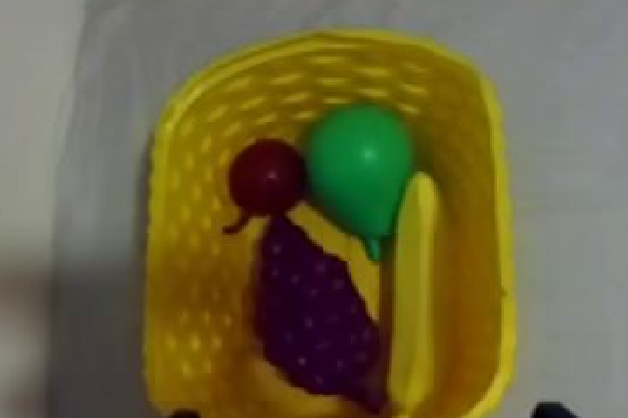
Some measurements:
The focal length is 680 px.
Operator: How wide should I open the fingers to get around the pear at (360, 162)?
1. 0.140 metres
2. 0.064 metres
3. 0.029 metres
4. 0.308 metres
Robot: 2
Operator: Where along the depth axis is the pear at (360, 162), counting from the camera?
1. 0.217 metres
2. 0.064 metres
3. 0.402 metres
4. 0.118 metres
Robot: 3
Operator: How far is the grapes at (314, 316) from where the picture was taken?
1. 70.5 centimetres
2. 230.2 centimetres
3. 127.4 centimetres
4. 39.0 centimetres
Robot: 4
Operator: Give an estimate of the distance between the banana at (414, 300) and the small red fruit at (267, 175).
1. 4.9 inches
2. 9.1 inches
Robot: 1
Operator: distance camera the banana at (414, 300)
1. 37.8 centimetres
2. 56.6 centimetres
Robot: 1
